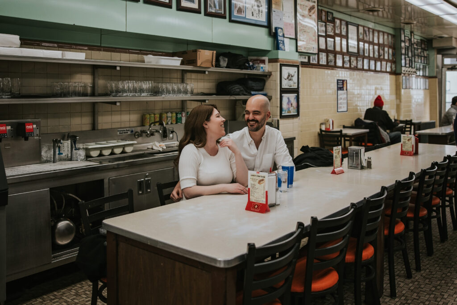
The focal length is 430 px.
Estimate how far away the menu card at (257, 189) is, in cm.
273.8
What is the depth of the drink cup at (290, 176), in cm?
352.4
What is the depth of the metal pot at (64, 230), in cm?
403.5
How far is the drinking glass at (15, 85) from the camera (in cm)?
405.1
